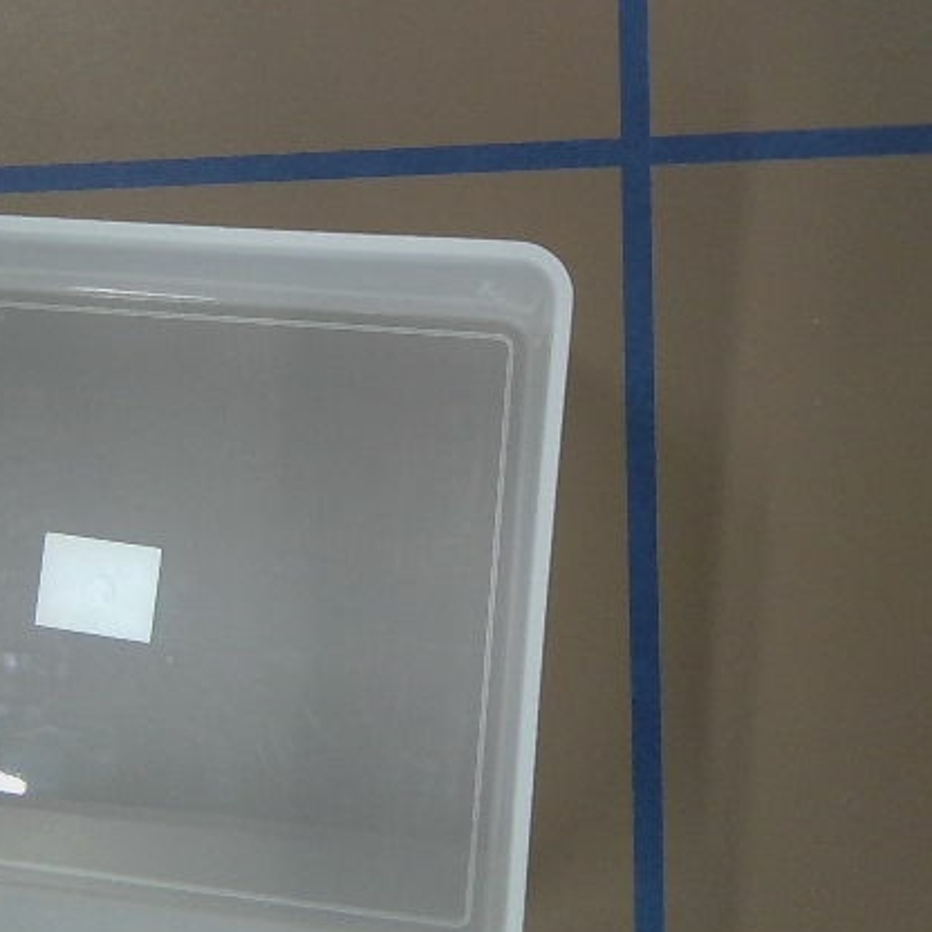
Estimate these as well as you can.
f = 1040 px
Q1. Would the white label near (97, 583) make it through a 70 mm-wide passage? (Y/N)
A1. Y

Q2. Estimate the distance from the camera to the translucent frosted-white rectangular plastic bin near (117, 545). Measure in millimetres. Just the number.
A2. 386

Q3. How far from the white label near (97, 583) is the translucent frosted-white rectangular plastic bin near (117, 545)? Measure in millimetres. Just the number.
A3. 16

